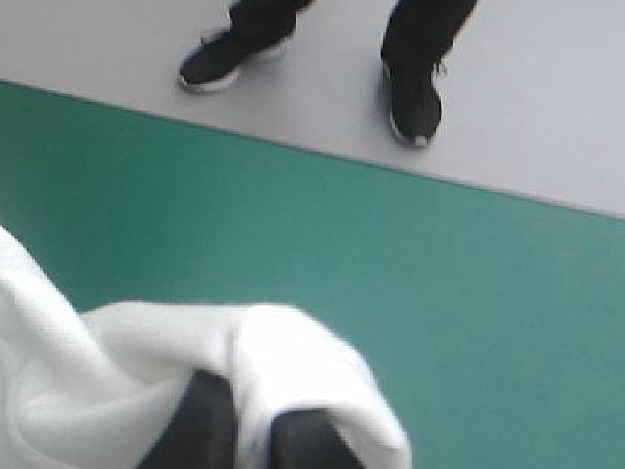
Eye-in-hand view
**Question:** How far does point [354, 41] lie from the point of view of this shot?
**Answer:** around 163 cm

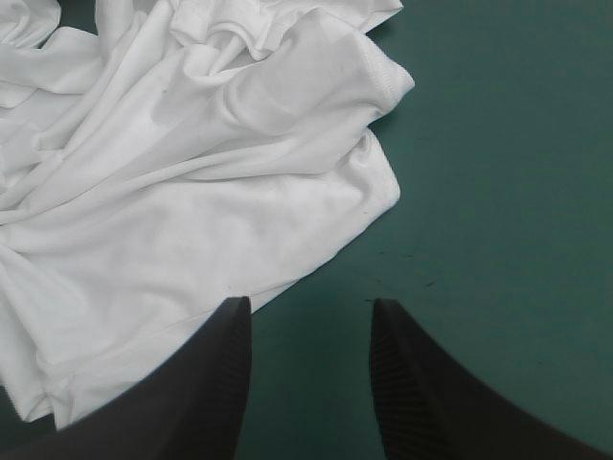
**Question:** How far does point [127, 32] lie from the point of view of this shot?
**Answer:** around 35 cm

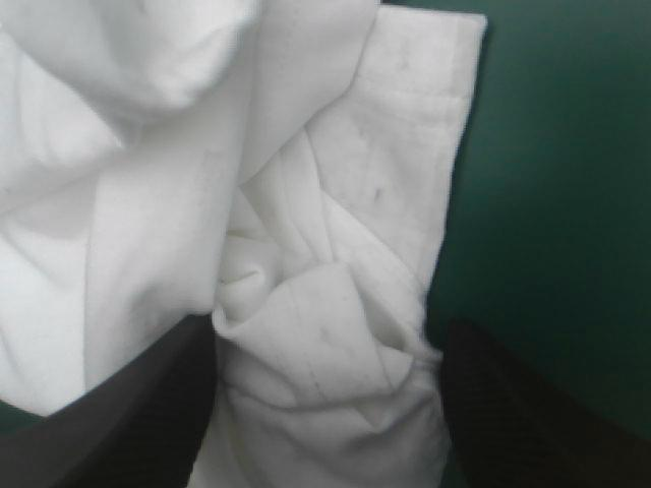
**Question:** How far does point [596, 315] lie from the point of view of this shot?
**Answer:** around 11 cm

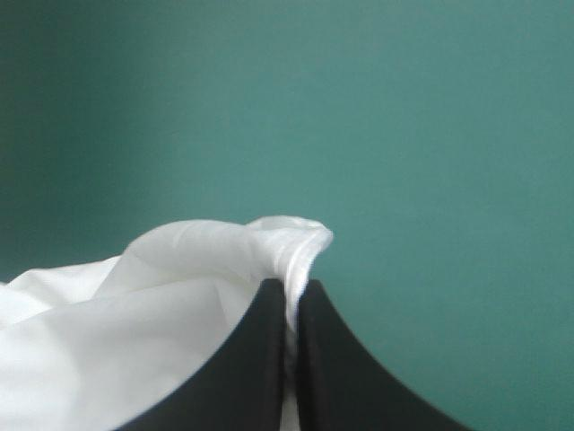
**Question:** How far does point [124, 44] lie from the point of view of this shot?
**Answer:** around 32 cm

